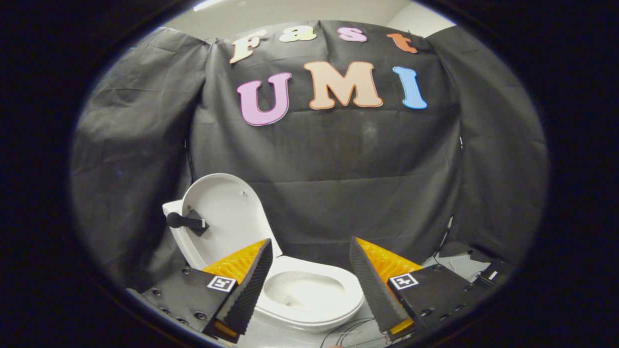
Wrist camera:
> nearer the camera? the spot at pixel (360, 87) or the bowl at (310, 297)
bowl at (310, 297)
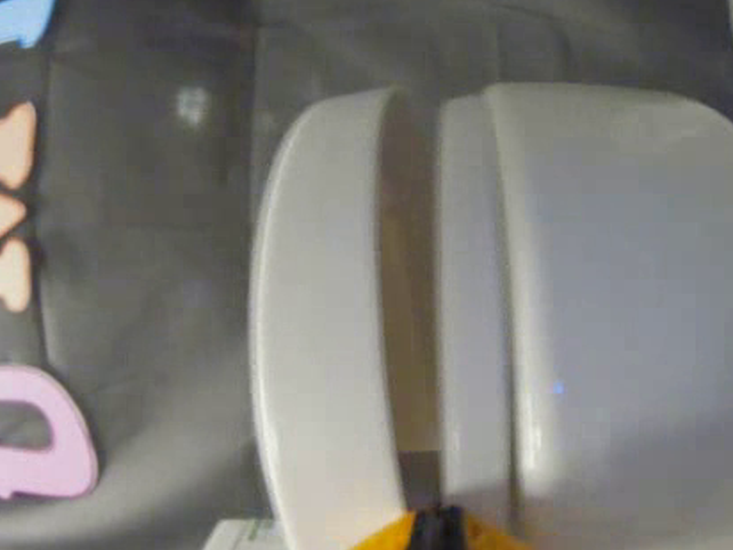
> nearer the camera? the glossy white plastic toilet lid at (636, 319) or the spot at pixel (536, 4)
glossy white plastic toilet lid at (636, 319)
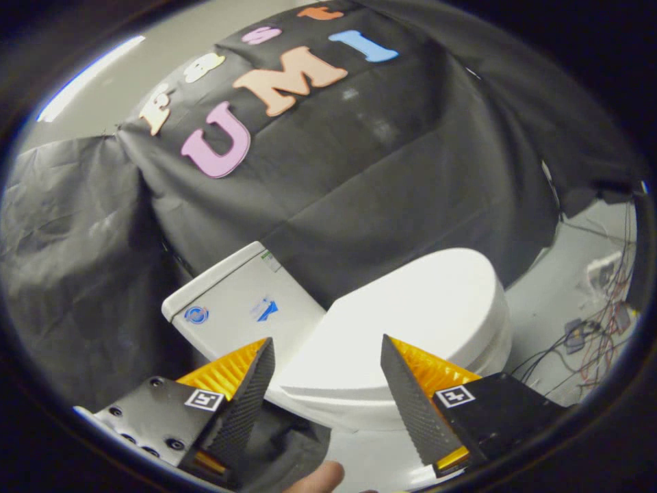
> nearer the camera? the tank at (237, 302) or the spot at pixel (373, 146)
tank at (237, 302)
